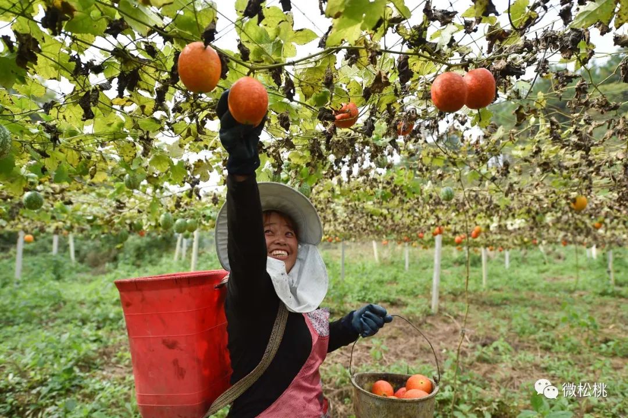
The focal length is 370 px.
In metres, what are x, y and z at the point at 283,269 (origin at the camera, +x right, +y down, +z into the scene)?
(-0.15, 0.29, 1.78)

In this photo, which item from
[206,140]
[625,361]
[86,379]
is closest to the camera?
[206,140]

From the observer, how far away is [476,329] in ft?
27.0

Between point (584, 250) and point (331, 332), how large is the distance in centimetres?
3153

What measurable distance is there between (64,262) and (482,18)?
21.7 m

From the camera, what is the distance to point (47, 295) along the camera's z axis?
34.2 ft

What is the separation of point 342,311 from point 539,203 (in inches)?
225

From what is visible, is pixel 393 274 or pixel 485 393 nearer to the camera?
pixel 485 393

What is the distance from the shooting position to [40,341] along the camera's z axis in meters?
6.14

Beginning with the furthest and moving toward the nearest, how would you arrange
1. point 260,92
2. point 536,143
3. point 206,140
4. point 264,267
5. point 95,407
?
point 95,407, point 536,143, point 206,140, point 264,267, point 260,92

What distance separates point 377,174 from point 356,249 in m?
25.7

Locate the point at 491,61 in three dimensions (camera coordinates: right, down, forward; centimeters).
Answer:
(77, -64, 163)

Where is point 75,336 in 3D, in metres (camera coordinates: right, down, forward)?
(-4.29, 2.29, 6.70)

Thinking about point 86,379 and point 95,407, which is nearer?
point 95,407

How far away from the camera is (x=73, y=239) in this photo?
22047mm

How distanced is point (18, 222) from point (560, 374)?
10.6 meters

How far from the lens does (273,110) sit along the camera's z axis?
2.01 meters

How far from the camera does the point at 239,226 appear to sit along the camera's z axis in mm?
1378

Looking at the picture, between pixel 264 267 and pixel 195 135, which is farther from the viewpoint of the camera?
pixel 195 135

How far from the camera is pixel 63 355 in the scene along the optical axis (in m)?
5.56

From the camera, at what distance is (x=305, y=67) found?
1624 mm

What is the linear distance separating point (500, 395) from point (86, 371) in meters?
5.67

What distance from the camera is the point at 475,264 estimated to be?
938 inches
